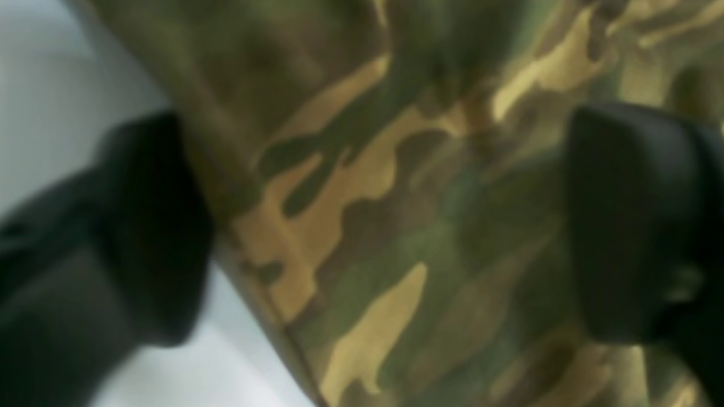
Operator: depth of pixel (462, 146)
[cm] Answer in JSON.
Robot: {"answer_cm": 13.0}
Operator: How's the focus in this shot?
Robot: The image is blurry, with soft edges throughout.
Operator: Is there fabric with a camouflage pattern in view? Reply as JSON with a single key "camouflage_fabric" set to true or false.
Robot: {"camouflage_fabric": true}
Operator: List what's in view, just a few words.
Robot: camouflage fabric, two dark gripper fingers, pale surface
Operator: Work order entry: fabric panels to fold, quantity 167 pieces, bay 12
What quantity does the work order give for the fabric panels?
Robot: The work order gives a quantity of 167 pieces.
